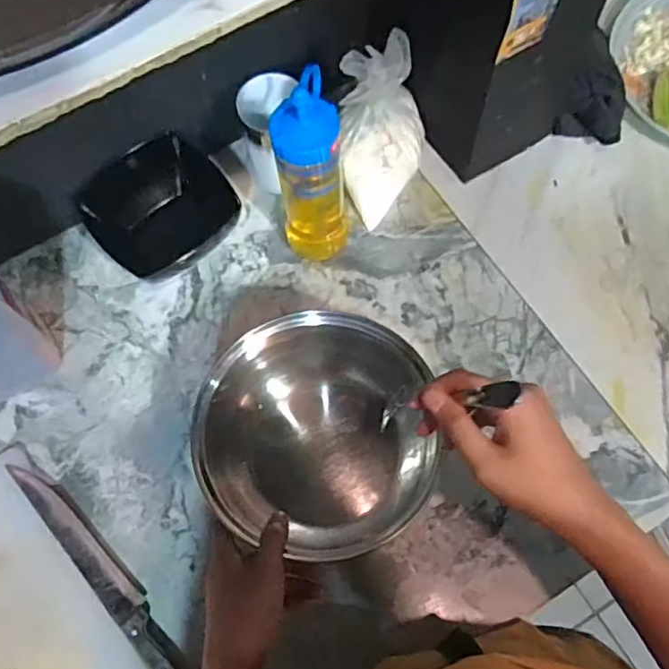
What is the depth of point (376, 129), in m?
0.565
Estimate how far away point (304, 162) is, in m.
0.533
